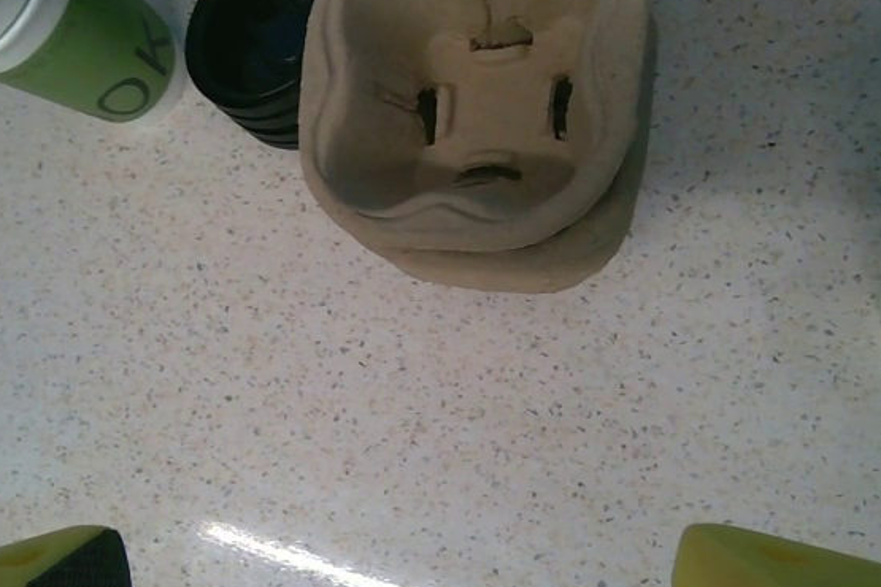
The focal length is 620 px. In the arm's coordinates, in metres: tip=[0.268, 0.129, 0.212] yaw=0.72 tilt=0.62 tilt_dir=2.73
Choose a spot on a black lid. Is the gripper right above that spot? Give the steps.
Black lid: pixel (248, 21)
Spot straight below the gripper: (521, 439)
Error right in the picture ≈ -0.119 m
Error up in the picture ≈ 0.201 m
Picture right, in the arm's axes = (cos(yaw), sin(yaw)) = (cos(0.72), sin(0.72)) = (0.752, 0.659)
Picture up, in the arm's axes = (-sin(yaw), cos(yaw)) = (-0.659, 0.752)
Move = error right × picture right + error up × picture up = -0.119 × (0.752, 0.659) + 0.201 × (-0.659, 0.752) = (-0.222, 0.073) m
Goal = tip + move = (0.268, 0.129) + (-0.222, 0.073) = (0.046, 0.202) m
Length of the move = √((-0.222)² + 0.073²) = 0.234 m
Lined up (within 0.02 m)? 0.234 ≥ 0.02, so no
